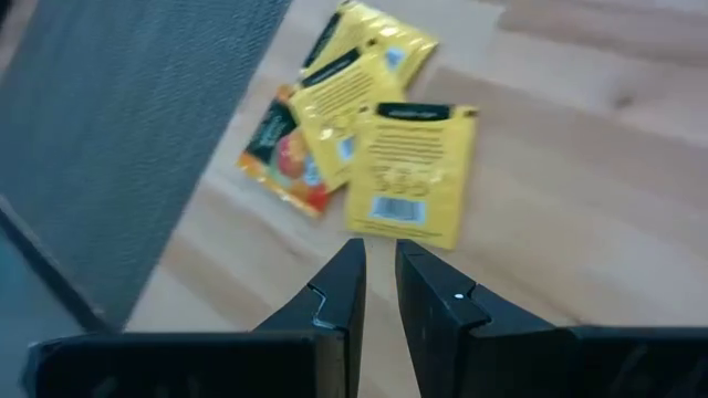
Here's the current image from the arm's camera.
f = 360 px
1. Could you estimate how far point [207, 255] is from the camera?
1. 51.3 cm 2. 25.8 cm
2.
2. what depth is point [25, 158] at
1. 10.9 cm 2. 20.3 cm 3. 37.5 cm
3.
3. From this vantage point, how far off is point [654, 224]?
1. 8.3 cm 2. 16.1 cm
2.
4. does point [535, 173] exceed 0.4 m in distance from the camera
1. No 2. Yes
1.
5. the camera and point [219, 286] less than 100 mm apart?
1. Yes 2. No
2.
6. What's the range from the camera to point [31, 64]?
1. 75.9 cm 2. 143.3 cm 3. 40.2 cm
3.
